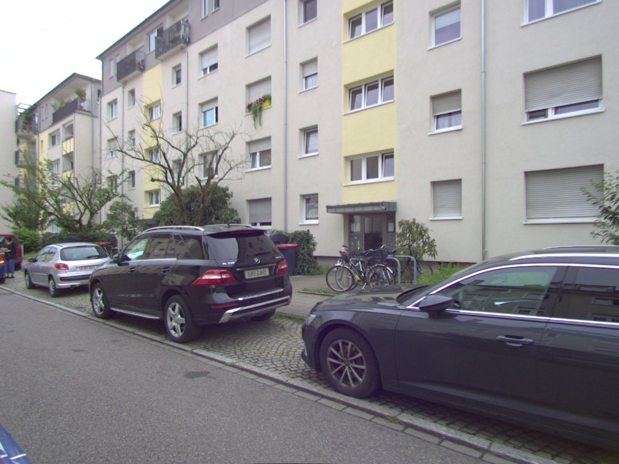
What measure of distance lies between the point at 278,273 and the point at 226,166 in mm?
14189

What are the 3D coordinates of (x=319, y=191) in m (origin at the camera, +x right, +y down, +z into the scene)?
(0.39, -1.58, 15.67)

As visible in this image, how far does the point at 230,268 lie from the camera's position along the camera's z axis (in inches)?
225

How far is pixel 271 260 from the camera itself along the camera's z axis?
6.13 meters

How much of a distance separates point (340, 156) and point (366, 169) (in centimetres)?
112

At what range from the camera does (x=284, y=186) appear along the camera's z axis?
1677cm

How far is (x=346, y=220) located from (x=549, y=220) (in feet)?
21.9

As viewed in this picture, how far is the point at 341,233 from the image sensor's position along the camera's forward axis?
15.0 meters

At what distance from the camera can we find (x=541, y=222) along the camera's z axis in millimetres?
10854

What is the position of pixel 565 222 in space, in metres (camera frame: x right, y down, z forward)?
(6.77, -0.24, 10.52)

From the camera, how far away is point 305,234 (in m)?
13.4

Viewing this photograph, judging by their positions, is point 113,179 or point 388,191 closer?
point 388,191

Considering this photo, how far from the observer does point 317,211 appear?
1573 cm

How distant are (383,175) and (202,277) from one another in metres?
10.2

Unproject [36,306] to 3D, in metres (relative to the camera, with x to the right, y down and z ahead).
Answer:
(-6.79, 1.78, 9.30)

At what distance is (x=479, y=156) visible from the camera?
468 inches

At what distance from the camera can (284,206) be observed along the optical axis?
16686mm

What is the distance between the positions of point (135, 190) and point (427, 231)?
67.7ft

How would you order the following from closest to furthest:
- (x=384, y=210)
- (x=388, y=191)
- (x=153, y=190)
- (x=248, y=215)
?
1. (x=384, y=210)
2. (x=388, y=191)
3. (x=248, y=215)
4. (x=153, y=190)

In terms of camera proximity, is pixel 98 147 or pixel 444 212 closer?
pixel 444 212

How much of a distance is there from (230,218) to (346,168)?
5.60m

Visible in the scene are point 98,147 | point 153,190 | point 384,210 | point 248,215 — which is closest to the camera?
point 384,210

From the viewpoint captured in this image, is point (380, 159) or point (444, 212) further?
point (380, 159)
